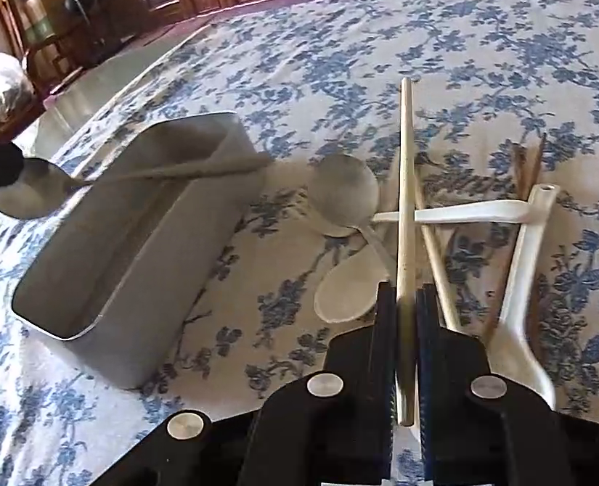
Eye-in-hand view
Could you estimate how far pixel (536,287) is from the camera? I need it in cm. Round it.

About 20cm.

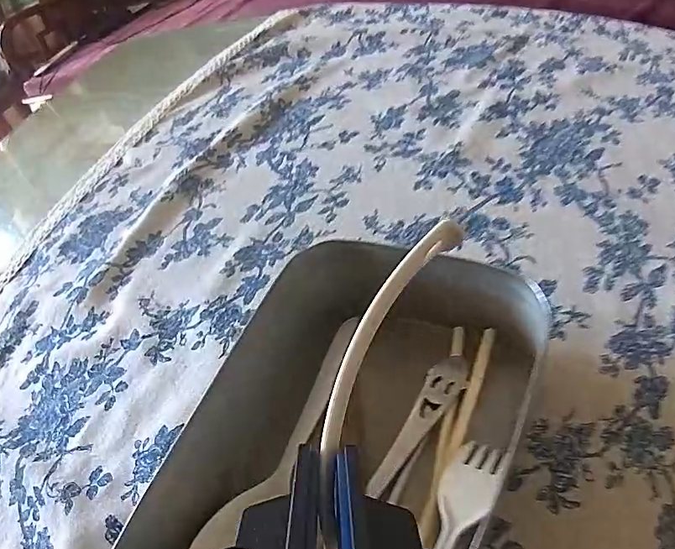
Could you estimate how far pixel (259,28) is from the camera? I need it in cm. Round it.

About 65cm.

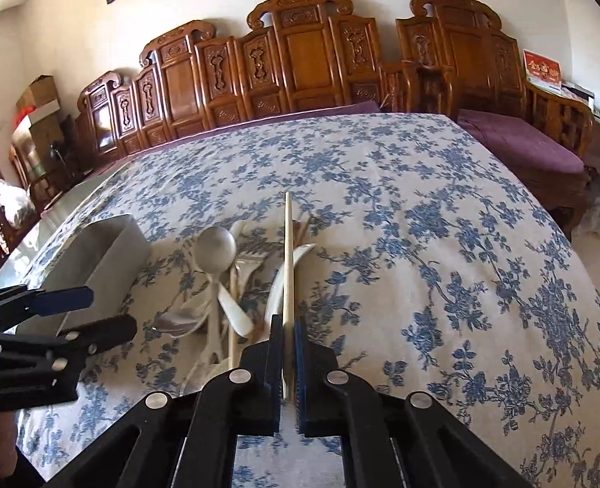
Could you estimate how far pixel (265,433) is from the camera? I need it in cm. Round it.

About 6cm.

